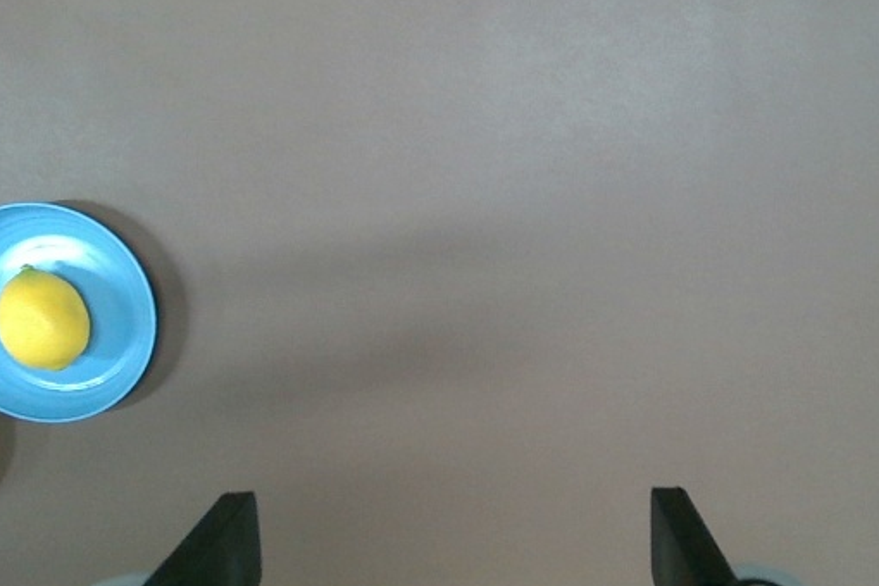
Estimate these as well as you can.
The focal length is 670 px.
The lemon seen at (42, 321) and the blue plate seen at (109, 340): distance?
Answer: about 6.2 centimetres
